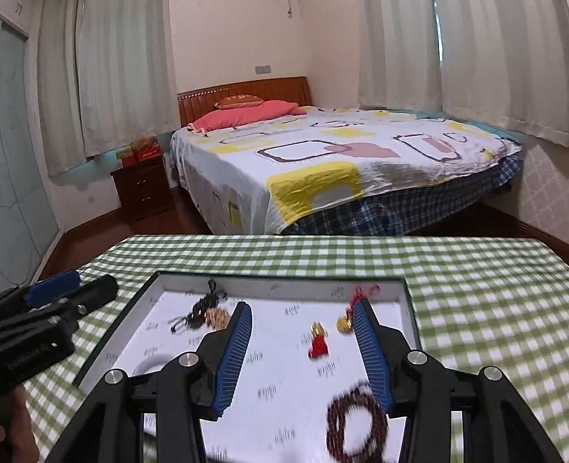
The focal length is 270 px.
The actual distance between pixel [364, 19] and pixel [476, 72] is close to 101.8 centimetres.
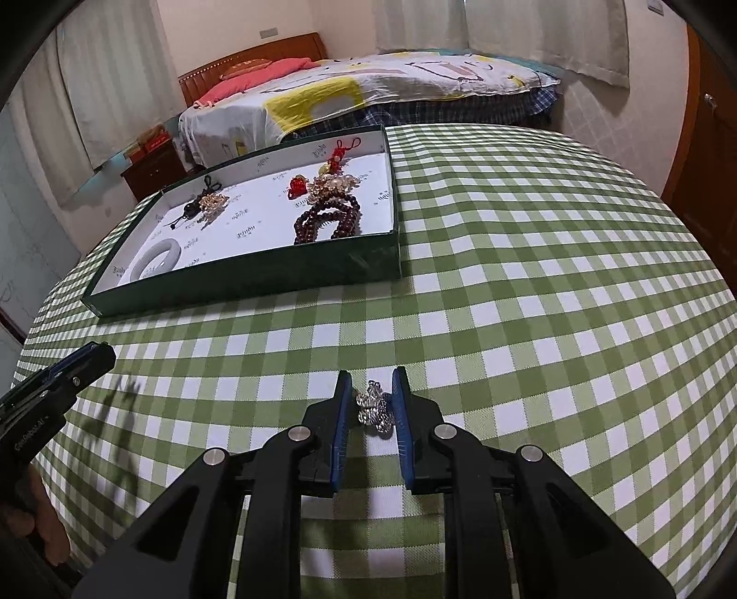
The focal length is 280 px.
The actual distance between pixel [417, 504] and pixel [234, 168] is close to 38.1 centimetres.
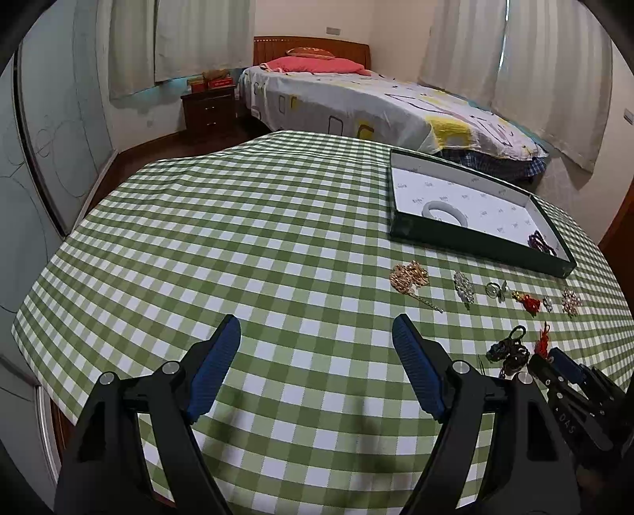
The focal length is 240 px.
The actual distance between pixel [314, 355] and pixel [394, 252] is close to 14.4 centimetres.
